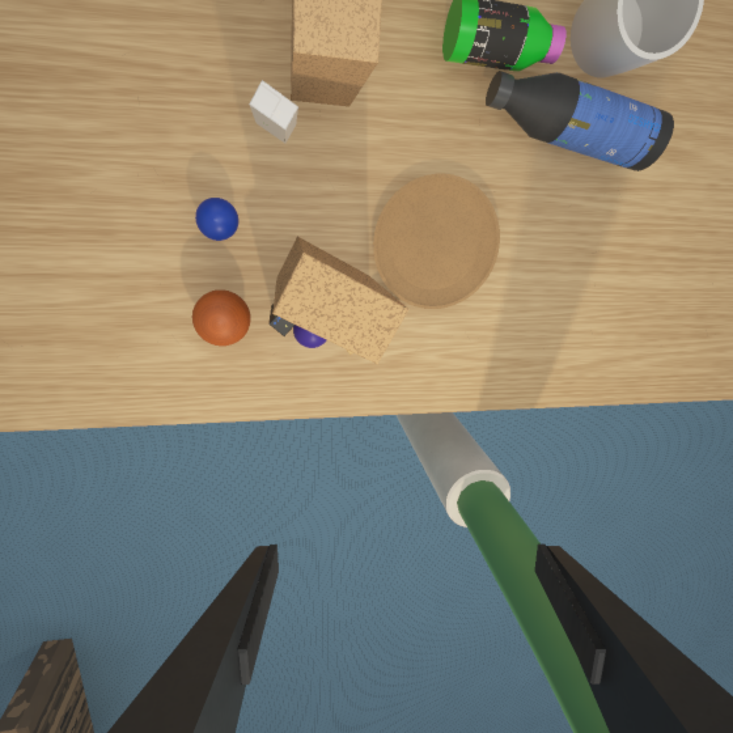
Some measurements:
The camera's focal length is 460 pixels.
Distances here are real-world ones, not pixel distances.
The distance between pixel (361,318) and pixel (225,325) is 168 mm.
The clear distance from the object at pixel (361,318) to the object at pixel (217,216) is 55 mm.
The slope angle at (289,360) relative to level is 0°.
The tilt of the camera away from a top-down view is 21°.
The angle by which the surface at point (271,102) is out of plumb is 90°.
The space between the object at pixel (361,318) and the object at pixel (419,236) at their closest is 10 mm.
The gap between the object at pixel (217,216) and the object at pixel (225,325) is 47 mm.
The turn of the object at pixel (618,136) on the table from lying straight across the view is 14°.
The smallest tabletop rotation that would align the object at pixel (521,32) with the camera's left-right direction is 4°.
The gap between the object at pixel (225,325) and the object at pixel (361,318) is 38 mm.
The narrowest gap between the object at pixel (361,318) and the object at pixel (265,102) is 87 mm.
